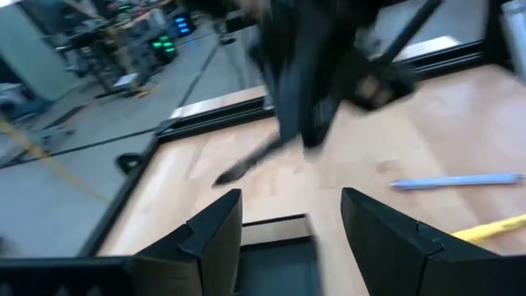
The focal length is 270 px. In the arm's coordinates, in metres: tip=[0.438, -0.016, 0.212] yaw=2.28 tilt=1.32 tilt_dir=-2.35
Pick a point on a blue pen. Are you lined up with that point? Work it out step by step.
Blue pen: at (496, 179)
Spot straight below the gripper: below the picture
Offset right in the picture ≈ 0.213 m
Offset up in the picture ≈ 0.160 m
Picture right, in the arm's axes = (cos(yaw), sin(yaw)) = (cos(2.28), sin(2.28)) = (-0.651, 0.759)
Picture up, in the arm's axes = (-sin(yaw), cos(yaw)) = (-0.759, -0.651)
Move = offset right × picture right + offset up × picture up = 0.213 × (-0.651, 0.759) + 0.160 × (-0.759, -0.651) = (-0.260, 0.058) m
Goal = tip + move = (0.438, -0.016) + (-0.260, 0.058) = (0.178, 0.042) m
Distance to move = √((-0.260)² + 0.058²) = 0.266 m
Lined up (within 0.02 m)? 0.266 ≥ 0.02, so no
